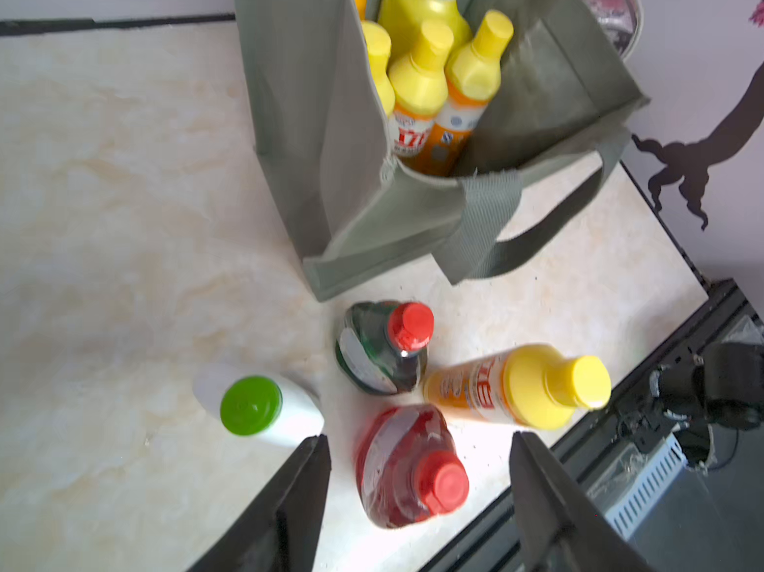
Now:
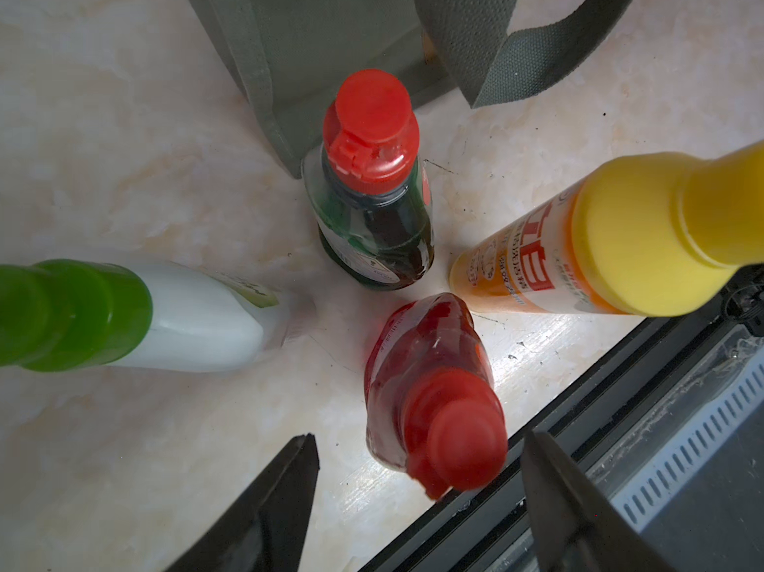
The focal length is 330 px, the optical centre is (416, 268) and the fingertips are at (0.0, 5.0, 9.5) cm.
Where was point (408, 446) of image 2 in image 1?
[419, 492]
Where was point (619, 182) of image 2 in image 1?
[524, 360]
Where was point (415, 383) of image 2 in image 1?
[421, 459]
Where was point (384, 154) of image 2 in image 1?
[419, 340]
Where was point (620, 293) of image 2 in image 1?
[524, 416]
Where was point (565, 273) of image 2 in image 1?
[500, 401]
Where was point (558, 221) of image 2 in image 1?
[497, 372]
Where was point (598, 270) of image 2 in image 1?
[514, 402]
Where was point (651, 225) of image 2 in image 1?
[535, 384]
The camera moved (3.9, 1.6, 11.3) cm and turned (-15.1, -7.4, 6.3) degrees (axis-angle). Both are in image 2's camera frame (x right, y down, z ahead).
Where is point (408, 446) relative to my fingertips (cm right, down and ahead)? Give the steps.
In image 1: (419, 492)
Lens distortion: small
Without the rotation = (419, 492) rotated by (15.1, 7.4, -6.3) degrees = (476, 380)
Parallax in x = 476 - 408 = 68 px
Pixels from centre = 476 - 416 = 60 px
Depth = (focal length * move right - pixels from centre * move ahead) / parallax = (330 * 3.9 - 60 * 11.3) / 68 = (1287 - 678) / 68 = 609 / 68 = 9.0 cm
Right of the camera ~ -0.2 cm
Down from the camera ~ 4.5 cm
From the fingertips = (right, down, depth) - fingertips = (-0.2, 4.5, 9.0) - (0.0, 5.0, 9.5) = (-0.2, -0.5, -0.5) cm
Between the fingers? yes
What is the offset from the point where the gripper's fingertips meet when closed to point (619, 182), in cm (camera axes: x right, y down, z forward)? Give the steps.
In image 1: (524, 360)
Lens distortion: small, but non-square pixels can throw off triangulation
Depth by eye ~ 10.7 cm
Right of the camera ~ 6.6 cm
Down from the camera ~ -2.6 cm
From the fingertips = (right, down, depth) - fingertips = (6.6, -2.6, 10.7) - (0.0, 5.0, 9.5) = (6.6, -7.6, 1.2) cm
Between the fingers? no
